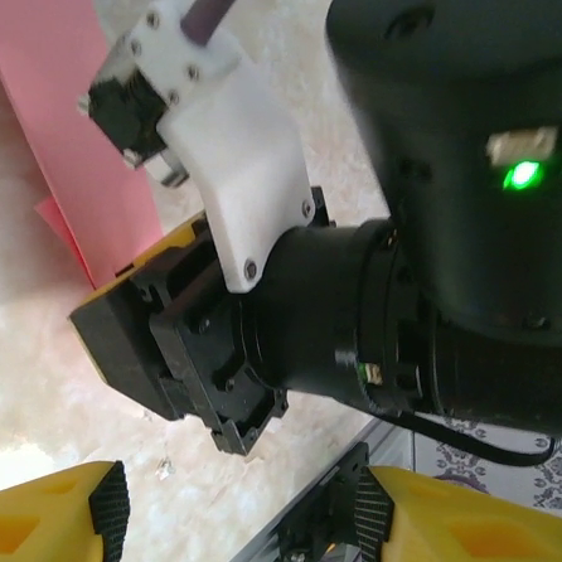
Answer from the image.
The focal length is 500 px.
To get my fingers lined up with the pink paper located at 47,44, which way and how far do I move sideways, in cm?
Just about 9.5 cm left.

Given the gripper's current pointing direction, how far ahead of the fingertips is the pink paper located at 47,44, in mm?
200 mm forward.

